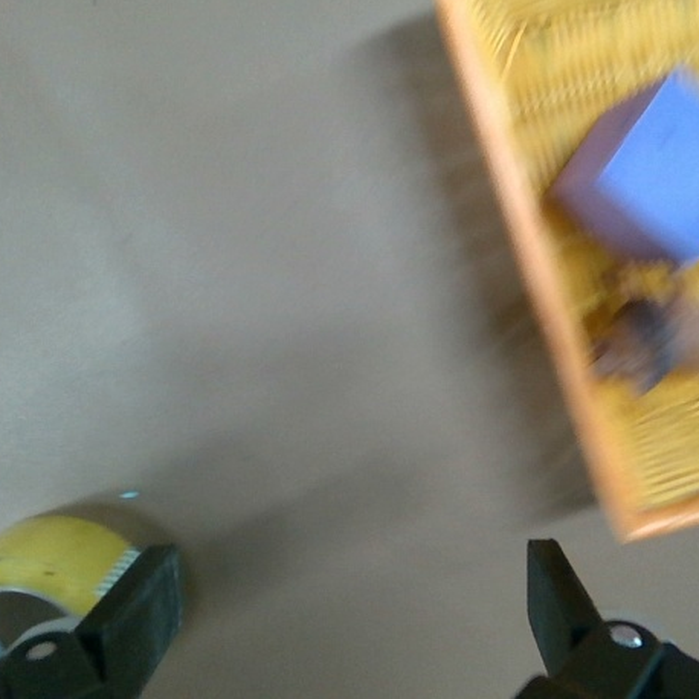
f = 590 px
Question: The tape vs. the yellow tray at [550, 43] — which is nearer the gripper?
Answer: tape

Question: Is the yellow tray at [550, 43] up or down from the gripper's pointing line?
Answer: up

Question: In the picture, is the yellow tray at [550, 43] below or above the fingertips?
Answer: above

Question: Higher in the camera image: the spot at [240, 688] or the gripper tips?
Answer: the gripper tips

